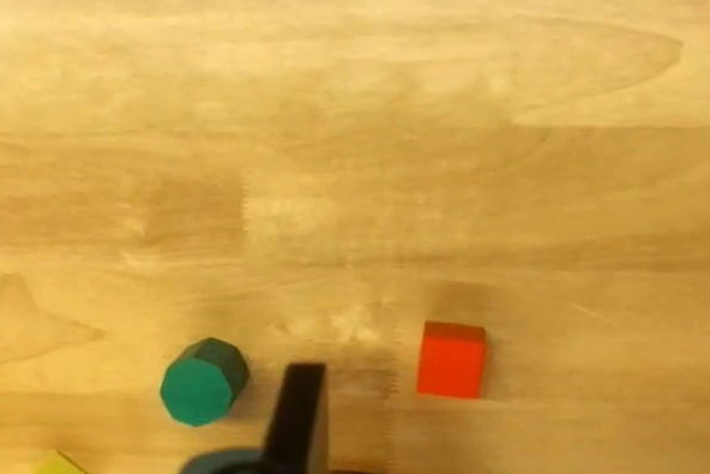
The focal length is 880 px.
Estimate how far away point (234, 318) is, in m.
0.494
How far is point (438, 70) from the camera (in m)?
0.452
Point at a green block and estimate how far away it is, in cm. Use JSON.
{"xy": [198, 390], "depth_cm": 46.6}
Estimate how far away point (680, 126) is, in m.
0.449
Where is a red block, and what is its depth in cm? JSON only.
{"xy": [451, 360], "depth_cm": 45.8}
